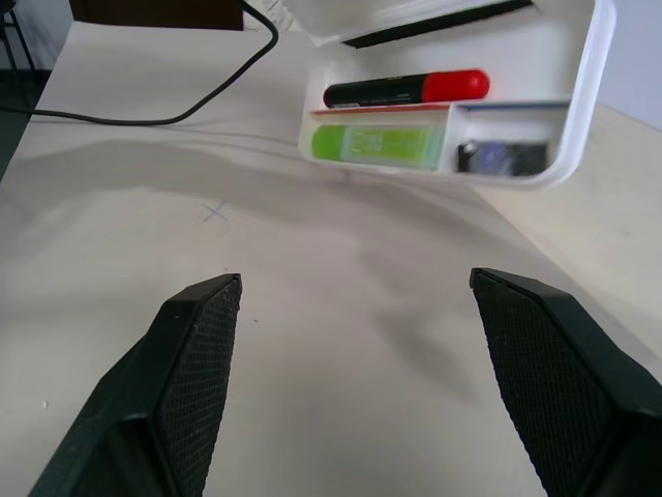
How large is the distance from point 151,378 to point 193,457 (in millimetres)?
17

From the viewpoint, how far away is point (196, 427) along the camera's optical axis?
68 millimetres

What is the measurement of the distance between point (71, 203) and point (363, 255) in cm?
21.0

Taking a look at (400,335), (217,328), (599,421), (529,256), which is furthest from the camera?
(529,256)

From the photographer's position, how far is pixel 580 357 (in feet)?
0.207

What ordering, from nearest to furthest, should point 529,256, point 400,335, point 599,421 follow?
point 599,421 → point 400,335 → point 529,256

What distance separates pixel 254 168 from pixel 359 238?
11.7 cm

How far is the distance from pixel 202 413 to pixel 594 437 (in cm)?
6.2

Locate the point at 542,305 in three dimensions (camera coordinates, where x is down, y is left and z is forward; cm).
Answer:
(1.0, -4.0, 7.4)

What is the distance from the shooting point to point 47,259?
247mm

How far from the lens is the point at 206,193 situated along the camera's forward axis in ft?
1.036

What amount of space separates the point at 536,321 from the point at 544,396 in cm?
1.3

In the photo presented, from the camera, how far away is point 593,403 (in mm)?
60

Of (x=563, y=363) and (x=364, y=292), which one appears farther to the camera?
(x=364, y=292)

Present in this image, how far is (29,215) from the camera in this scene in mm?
273

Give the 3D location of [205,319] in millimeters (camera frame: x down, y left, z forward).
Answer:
(13, 22, 76)

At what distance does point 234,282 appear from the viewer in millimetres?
98

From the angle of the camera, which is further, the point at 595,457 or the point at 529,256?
the point at 529,256

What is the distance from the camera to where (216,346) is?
0.265 ft

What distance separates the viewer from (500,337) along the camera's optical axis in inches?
3.47

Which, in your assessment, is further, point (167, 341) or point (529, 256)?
point (529, 256)

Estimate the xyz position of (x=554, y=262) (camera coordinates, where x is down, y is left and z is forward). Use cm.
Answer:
(1.1, -17.9, 31.4)

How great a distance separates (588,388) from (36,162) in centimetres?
38.3
